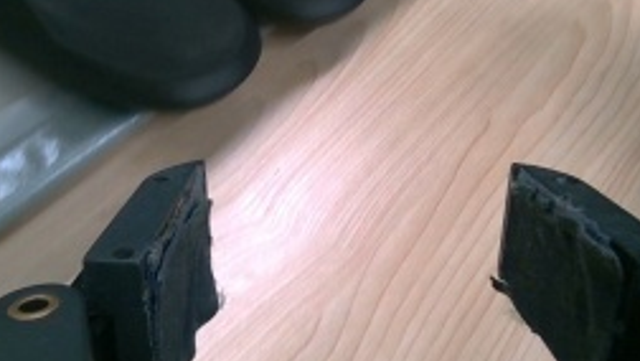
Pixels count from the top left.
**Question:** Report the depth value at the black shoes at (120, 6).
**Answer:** I'd say 0.243m.

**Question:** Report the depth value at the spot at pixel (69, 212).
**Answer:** I'd say 0.226m.

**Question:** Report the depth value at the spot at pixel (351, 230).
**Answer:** I'd say 0.256m.

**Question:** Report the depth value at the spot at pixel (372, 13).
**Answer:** I'd say 0.339m.

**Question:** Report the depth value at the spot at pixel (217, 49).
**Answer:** I'd say 0.244m.

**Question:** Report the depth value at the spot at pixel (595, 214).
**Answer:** I'd say 0.084m.

